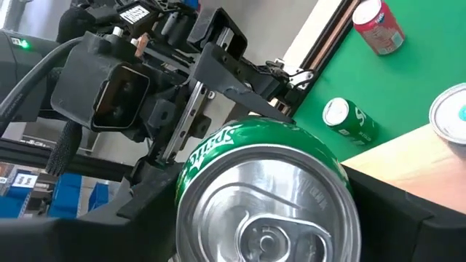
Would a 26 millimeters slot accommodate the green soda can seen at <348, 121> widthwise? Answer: No.
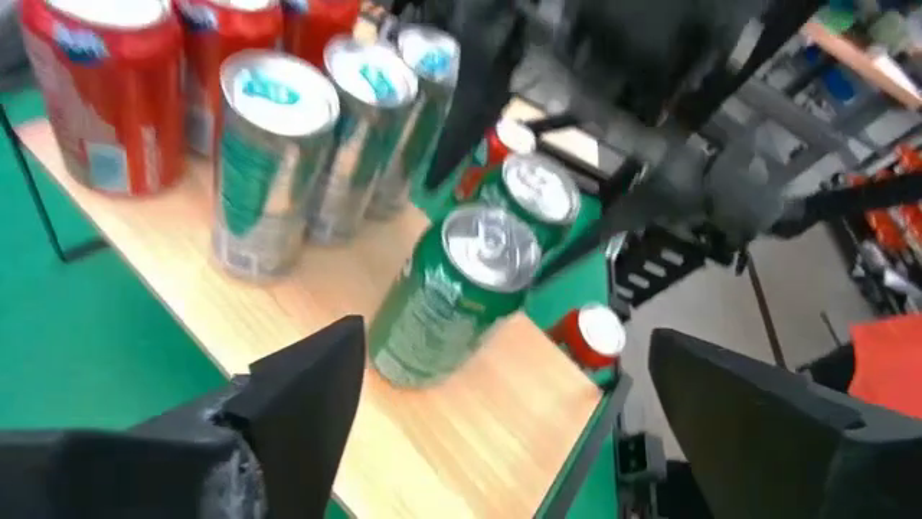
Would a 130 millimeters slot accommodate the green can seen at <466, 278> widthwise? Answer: Yes.
